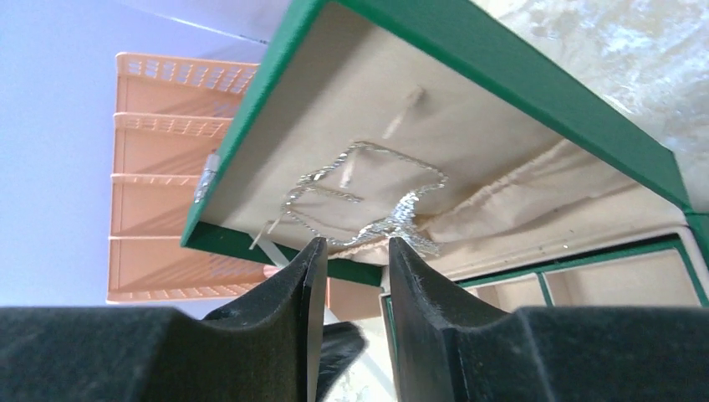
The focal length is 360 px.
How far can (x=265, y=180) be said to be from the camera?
7.66 inches

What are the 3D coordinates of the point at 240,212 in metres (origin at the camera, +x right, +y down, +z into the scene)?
(-0.079, 0.003, 0.237)

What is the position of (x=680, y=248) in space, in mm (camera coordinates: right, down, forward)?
(133, 17, 149)

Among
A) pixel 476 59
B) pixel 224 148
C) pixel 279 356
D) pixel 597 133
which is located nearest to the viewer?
pixel 279 356

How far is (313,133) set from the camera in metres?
0.153

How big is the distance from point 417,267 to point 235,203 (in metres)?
0.153

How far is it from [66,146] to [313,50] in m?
0.584

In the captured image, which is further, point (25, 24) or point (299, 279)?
point (25, 24)

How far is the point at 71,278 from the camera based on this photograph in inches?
20.09

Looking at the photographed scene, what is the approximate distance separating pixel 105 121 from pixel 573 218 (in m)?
0.636

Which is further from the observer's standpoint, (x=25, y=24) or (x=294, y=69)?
(x=25, y=24)

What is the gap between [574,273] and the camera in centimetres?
19.5

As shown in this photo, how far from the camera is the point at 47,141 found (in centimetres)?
51.1

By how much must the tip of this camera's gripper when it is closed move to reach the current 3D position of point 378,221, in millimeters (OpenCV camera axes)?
(12, -6, 79)

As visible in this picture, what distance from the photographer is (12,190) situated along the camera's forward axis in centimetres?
48.7

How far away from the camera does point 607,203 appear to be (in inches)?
6.80

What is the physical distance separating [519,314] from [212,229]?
10.21 inches

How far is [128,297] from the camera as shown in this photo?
494mm

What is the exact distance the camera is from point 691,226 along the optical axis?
0.147 m

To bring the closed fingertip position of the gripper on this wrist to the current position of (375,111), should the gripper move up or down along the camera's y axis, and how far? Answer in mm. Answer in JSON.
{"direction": "up", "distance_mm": 51}

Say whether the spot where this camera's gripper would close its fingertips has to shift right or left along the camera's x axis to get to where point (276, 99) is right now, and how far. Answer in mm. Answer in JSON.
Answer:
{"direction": "left", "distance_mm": 30}

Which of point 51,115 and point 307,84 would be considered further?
point 51,115

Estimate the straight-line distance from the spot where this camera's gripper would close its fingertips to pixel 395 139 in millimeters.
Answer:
47

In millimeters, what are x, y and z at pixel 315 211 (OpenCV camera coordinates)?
(-28, 3, 225)

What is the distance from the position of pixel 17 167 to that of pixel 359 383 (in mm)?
546

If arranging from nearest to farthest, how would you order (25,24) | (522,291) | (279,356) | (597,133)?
(279,356) → (597,133) → (522,291) → (25,24)

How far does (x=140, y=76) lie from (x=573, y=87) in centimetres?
59.0
